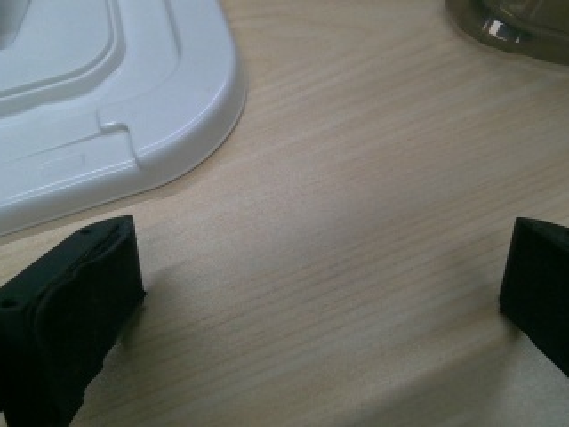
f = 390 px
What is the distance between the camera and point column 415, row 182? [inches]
4.5 inches
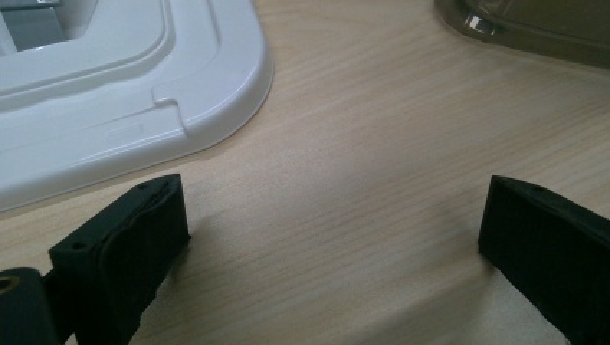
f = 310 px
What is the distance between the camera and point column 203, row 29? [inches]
5.0 inches
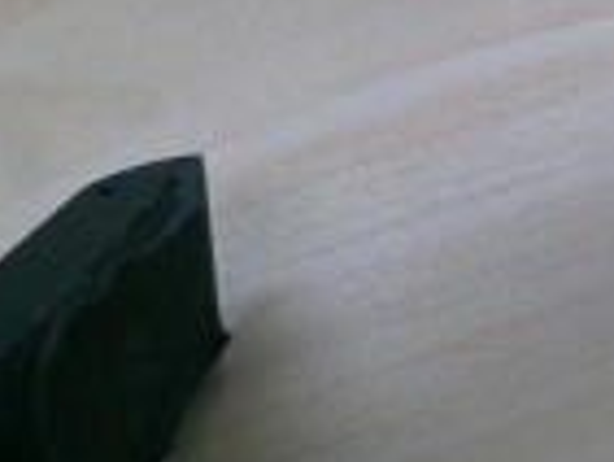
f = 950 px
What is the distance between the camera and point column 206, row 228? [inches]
3.6 inches
